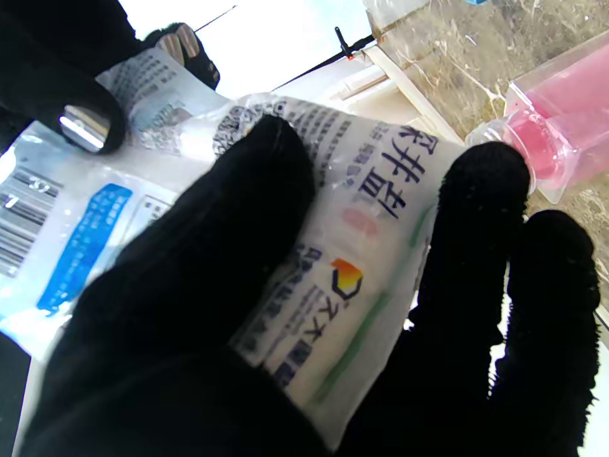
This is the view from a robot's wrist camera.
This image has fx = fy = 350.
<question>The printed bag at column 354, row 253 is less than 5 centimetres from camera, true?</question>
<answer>nope</answer>
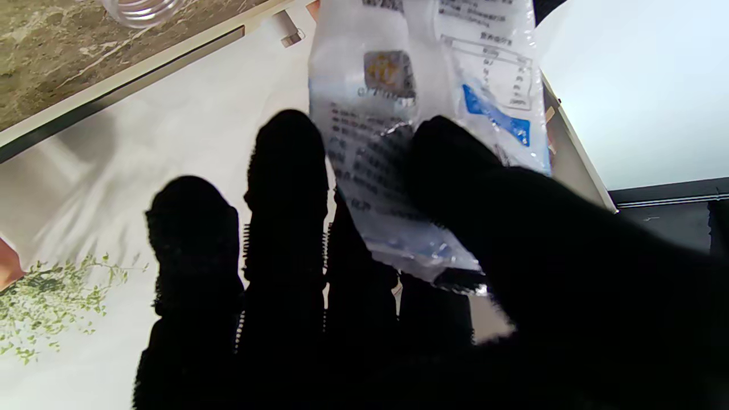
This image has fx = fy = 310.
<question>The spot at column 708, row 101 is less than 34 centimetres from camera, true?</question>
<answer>nope</answer>
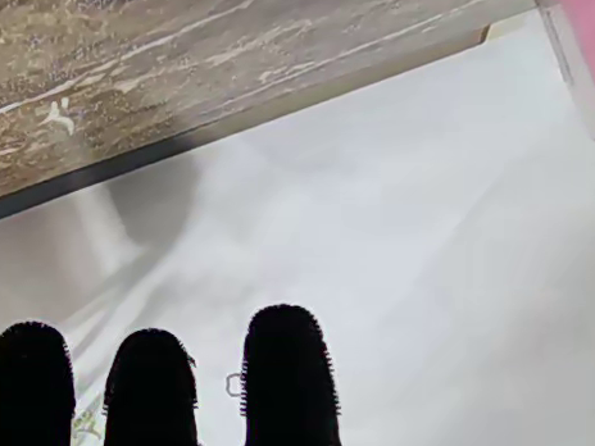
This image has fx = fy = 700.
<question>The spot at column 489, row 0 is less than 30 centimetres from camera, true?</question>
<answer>nope</answer>
